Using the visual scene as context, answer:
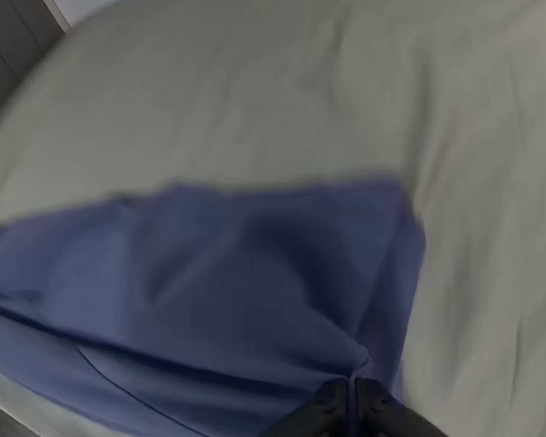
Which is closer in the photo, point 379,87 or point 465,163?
point 465,163

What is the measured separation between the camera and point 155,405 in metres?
0.166

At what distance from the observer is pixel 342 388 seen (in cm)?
9.2

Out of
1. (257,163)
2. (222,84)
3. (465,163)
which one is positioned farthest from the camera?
(222,84)

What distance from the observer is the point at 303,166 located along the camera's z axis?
23.0cm

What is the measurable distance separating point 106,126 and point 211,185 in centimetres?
22.3

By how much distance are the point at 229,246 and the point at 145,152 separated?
16.8 centimetres

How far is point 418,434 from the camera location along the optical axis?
2.38 inches

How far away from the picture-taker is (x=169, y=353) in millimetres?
175

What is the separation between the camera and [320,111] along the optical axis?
256 millimetres

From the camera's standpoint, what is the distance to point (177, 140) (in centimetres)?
29.4

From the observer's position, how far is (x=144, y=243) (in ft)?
0.708

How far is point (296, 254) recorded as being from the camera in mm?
183

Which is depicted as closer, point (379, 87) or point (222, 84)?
point (379, 87)

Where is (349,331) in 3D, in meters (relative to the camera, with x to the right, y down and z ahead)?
(0.039, 0.059, 0.156)

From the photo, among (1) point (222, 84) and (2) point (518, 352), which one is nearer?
(2) point (518, 352)

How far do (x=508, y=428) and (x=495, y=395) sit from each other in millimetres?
21

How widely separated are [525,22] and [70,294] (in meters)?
0.563

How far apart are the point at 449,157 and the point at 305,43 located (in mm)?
218

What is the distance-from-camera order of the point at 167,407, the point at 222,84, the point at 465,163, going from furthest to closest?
the point at 222,84, the point at 465,163, the point at 167,407

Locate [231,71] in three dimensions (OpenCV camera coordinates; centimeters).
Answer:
(-5.1, -16.0, 33.2)

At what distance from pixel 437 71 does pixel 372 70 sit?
6.0 centimetres

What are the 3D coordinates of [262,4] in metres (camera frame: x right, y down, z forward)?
(-0.034, -0.328, 0.428)
